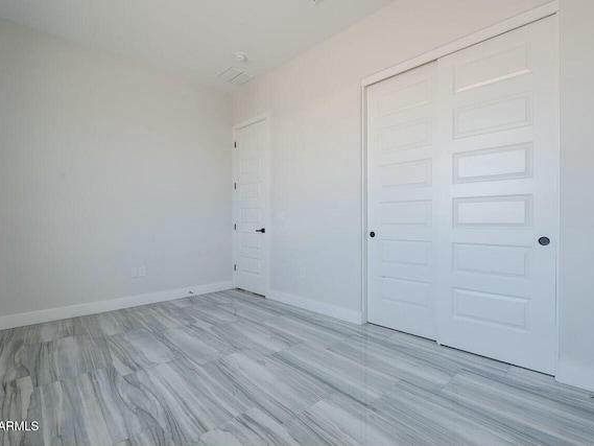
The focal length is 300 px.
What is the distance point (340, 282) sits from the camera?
10.7ft

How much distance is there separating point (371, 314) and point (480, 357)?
1.03 m

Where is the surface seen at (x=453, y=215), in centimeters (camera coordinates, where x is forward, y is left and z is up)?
(246, -131, 6)

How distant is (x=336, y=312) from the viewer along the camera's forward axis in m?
3.30

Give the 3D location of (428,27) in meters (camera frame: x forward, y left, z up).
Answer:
(2.57, -1.15, 1.70)

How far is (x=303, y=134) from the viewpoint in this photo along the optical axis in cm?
367

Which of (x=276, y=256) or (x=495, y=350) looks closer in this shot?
(x=495, y=350)

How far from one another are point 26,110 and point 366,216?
378 cm

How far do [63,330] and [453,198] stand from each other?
12.8 ft

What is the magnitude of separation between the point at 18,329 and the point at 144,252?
1.41 m

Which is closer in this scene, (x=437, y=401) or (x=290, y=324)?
(x=437, y=401)

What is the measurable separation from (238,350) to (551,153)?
2.76 meters

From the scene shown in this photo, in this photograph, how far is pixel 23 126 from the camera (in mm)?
3132

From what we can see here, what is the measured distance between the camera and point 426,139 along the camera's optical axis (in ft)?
8.72

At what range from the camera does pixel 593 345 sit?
183cm

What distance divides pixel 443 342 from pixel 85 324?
357cm

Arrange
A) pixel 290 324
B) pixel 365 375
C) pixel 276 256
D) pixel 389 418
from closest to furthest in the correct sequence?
pixel 389 418 → pixel 365 375 → pixel 290 324 → pixel 276 256

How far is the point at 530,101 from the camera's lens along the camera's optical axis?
2.09m

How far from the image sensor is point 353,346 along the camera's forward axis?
254 centimetres

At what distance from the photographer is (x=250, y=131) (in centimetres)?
452

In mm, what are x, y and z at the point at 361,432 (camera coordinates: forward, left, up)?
(1495, -329, -1065)

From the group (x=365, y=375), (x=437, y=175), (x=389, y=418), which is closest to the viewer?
(x=389, y=418)

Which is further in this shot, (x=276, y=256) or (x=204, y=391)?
(x=276, y=256)
